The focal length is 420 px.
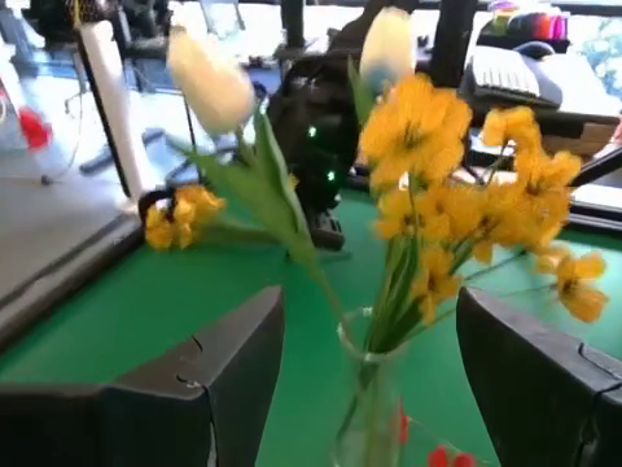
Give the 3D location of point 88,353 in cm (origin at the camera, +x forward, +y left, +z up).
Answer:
(44.8, 23.5, -12.7)

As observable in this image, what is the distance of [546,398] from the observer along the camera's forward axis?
2.56 inches

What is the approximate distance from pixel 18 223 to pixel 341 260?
246.8cm

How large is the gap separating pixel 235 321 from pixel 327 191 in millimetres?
407

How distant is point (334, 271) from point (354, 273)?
0.026 m

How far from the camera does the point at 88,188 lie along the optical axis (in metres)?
2.729

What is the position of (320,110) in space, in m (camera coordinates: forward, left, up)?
(0.400, -0.010, 0.116)

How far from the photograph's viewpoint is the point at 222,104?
179mm

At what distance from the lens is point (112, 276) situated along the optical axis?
0.556 m

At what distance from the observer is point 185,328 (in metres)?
0.475

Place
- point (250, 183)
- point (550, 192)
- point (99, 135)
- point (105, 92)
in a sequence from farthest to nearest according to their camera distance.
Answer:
point (99, 135) > point (105, 92) > point (250, 183) > point (550, 192)

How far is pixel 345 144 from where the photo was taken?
430 mm

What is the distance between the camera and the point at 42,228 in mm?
2349

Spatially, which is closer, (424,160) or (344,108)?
(424,160)

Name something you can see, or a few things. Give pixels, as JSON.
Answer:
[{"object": "clear vase", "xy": [363, 388]}]

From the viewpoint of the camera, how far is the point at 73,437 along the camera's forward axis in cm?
3.6

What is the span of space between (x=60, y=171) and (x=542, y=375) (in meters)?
3.404

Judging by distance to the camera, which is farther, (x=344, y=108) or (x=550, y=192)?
(x=344, y=108)
